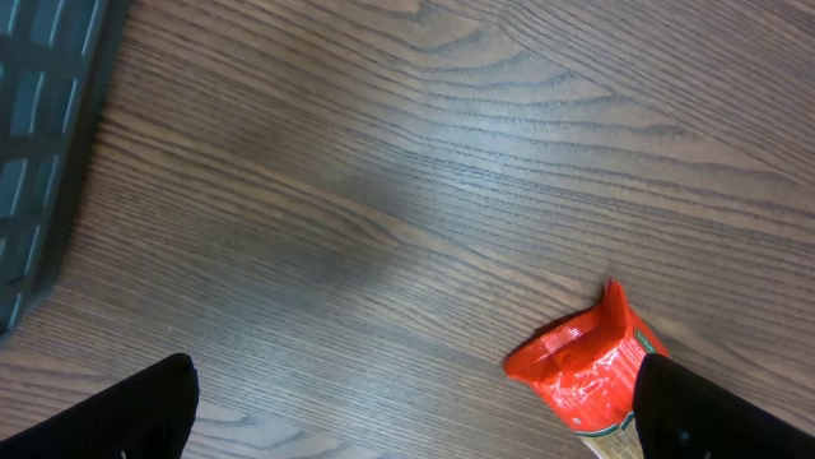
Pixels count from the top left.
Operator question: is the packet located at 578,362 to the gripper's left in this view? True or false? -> false
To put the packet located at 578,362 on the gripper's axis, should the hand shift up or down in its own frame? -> down
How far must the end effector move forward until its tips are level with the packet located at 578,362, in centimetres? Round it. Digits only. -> 13
